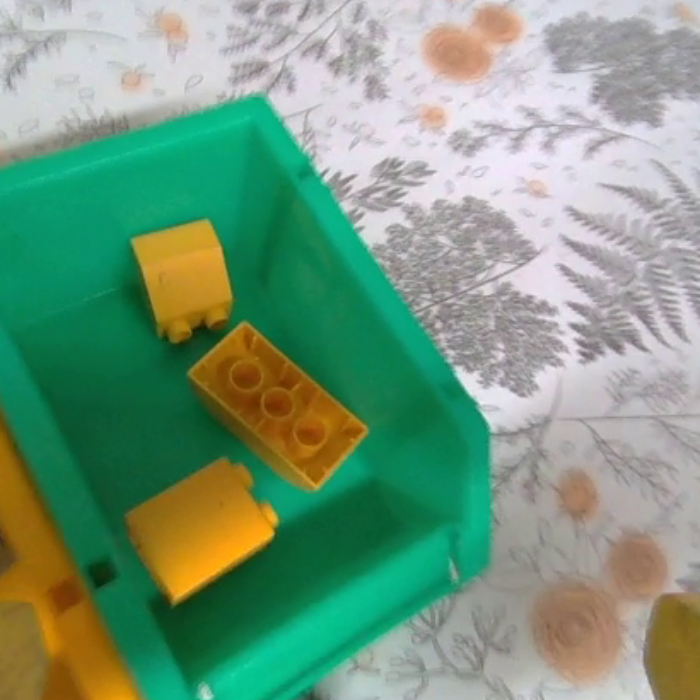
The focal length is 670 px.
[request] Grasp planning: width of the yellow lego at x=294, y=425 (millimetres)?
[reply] ~34mm
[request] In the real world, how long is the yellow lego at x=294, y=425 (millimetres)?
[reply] ~64mm
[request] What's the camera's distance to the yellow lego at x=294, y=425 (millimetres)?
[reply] ~246mm
